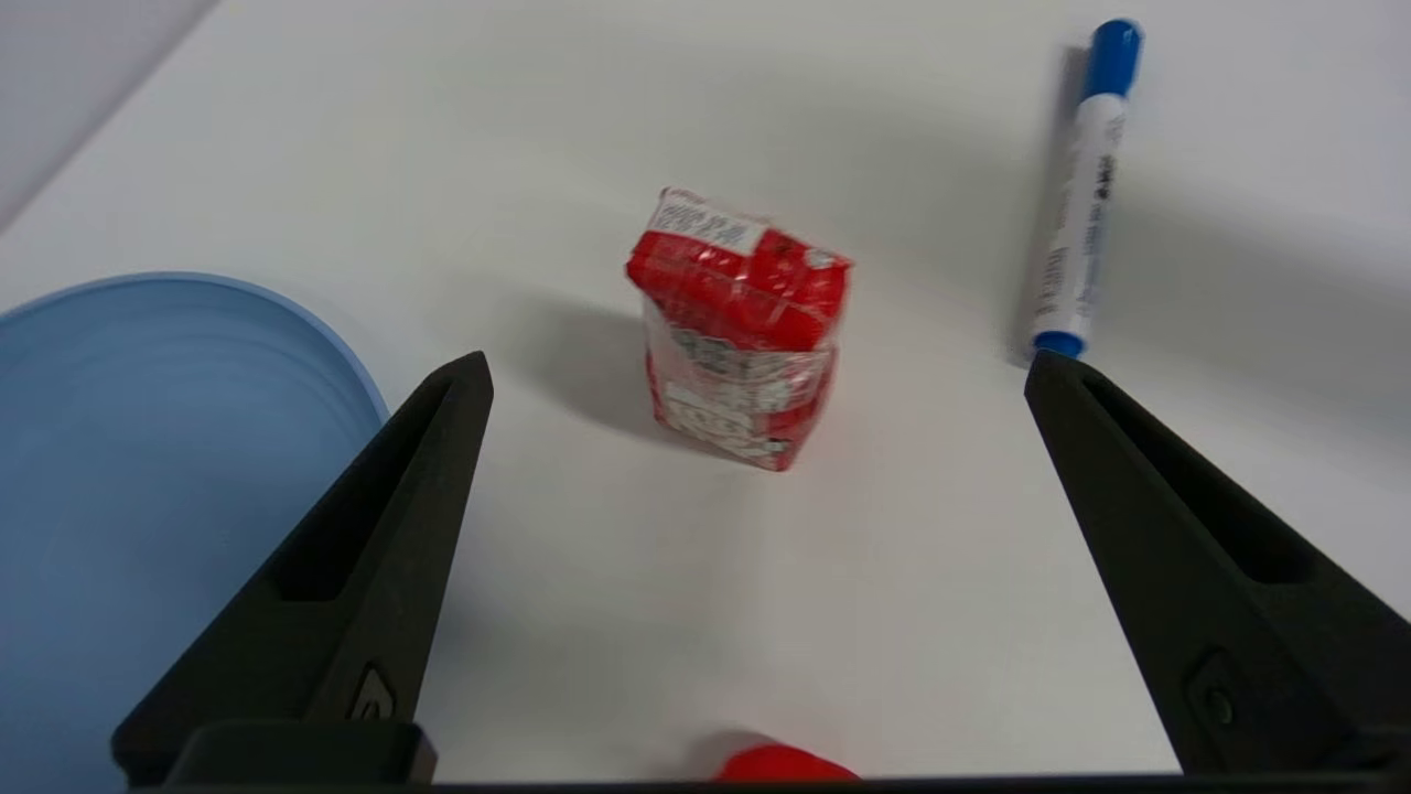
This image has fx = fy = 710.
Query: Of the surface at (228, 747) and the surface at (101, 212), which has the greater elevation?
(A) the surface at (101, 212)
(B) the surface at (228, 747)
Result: B
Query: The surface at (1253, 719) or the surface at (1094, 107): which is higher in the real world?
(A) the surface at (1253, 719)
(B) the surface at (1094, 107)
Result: A
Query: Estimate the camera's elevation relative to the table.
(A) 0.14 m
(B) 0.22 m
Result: B
